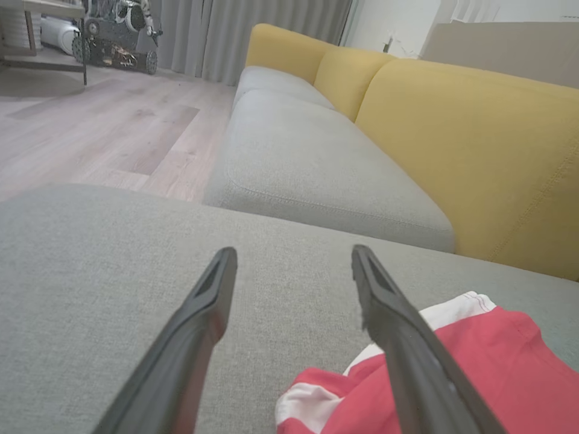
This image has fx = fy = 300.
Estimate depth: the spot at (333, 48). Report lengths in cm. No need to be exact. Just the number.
244
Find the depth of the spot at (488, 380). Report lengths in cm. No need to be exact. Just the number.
23
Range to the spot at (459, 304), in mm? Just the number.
303
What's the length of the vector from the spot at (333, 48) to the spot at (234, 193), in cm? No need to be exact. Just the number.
235
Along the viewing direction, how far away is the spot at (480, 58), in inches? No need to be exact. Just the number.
47
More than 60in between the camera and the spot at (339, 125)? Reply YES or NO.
NO
